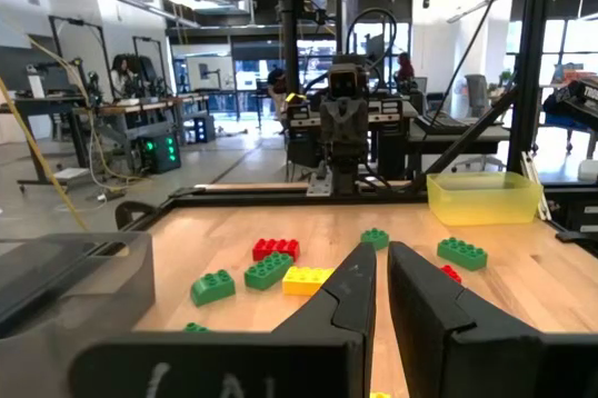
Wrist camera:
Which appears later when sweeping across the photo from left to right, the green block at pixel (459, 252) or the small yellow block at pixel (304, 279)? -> the green block
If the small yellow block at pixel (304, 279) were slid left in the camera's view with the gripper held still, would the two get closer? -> no
